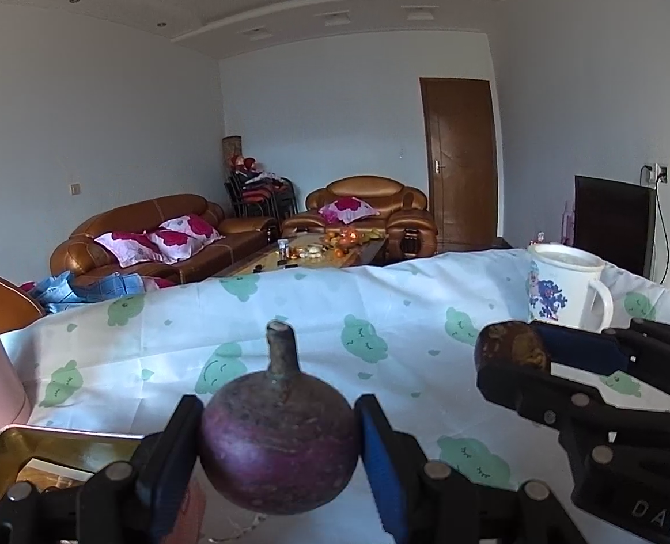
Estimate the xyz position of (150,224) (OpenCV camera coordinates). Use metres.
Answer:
(-1.526, -0.438, 2.659)

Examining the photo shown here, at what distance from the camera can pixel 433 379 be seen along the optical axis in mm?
292

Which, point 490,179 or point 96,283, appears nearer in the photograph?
point 96,283

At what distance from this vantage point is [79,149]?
2.208m

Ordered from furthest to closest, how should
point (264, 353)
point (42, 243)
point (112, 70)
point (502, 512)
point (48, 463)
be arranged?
point (112, 70)
point (42, 243)
point (264, 353)
point (48, 463)
point (502, 512)

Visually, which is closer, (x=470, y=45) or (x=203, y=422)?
(x=203, y=422)

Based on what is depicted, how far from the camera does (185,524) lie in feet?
0.425

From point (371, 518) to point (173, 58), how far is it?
14.663 feet

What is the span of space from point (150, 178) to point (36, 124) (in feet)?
4.494

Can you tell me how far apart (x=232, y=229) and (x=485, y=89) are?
346.2 cm

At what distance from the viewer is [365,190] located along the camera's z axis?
3.837 metres

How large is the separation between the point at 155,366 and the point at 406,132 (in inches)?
167.26

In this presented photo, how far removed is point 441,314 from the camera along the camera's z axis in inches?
15.38

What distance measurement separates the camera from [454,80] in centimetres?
369.9

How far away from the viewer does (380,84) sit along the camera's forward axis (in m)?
3.885

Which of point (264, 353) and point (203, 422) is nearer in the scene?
point (203, 422)

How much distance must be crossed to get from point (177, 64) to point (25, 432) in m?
4.404

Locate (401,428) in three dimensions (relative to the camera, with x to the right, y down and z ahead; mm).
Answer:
(51, 110, 233)

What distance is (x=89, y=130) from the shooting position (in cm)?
229.3

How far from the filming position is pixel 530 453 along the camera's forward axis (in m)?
0.194

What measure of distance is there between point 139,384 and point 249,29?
4.337 metres

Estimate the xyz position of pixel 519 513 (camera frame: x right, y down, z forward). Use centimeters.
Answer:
(4.6, 5.2, 5.9)

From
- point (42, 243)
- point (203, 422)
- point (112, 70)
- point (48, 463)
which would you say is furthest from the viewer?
point (112, 70)
